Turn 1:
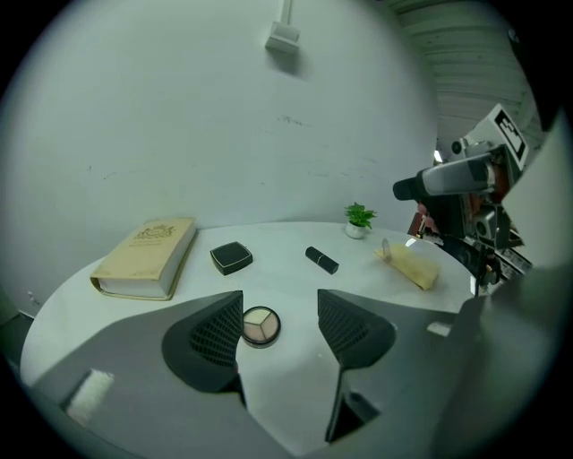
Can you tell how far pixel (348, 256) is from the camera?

Roughly 11.9 in.

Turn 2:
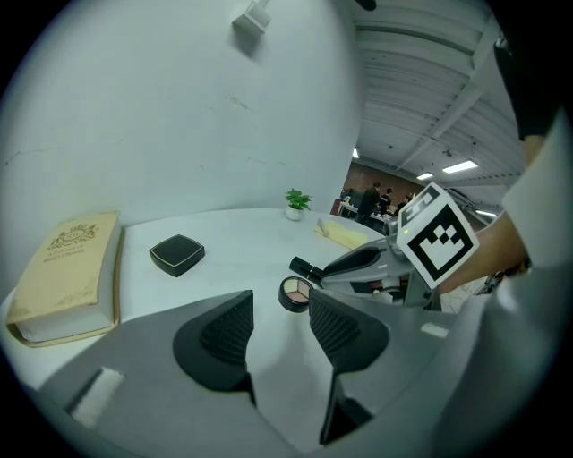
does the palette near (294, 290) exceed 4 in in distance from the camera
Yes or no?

Yes.

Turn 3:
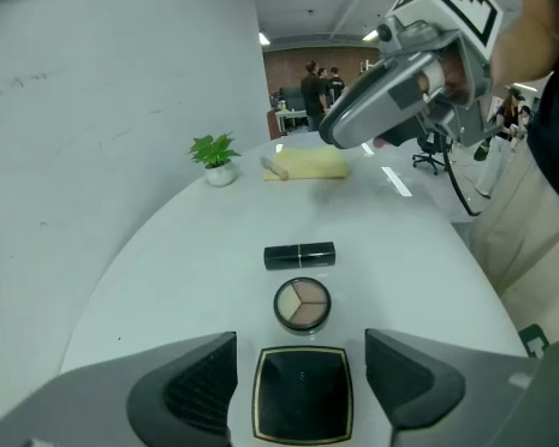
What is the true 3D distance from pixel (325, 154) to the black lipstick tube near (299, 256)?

Roughly 11.7 in.

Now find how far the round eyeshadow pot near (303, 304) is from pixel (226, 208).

Roughly 8.6 in.

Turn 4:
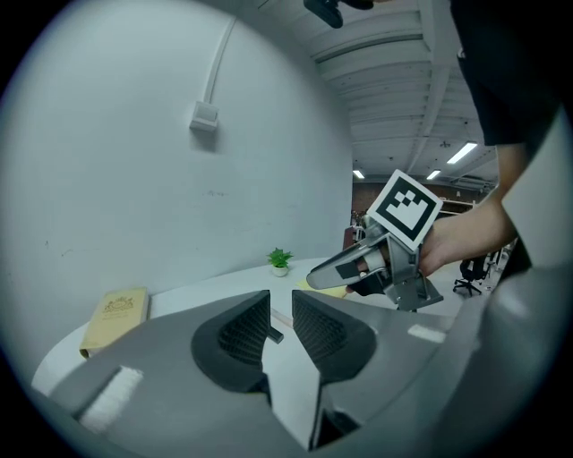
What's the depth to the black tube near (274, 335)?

Roughly 9.2 in.

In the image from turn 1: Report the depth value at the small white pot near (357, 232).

Roughly 14.4 in.

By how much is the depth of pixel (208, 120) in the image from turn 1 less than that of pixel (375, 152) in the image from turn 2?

150.9 in.

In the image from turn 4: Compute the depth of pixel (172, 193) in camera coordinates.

Roughly 13.4 in.

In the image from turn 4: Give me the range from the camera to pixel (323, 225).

Roughly 45.9 in.

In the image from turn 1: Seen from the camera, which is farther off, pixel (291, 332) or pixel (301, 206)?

Pixel (301, 206).

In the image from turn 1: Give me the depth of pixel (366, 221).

Roughly 13.6 in.

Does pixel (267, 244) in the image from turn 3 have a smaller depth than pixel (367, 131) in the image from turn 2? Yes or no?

Yes.

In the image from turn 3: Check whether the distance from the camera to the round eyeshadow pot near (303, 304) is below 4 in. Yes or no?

No.

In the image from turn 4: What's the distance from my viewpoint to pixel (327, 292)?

Roughly 15.5 in.

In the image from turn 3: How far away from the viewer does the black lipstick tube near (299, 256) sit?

Roughly 6.9 in.

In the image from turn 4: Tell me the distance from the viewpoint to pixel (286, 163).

Roughly 28.1 in.

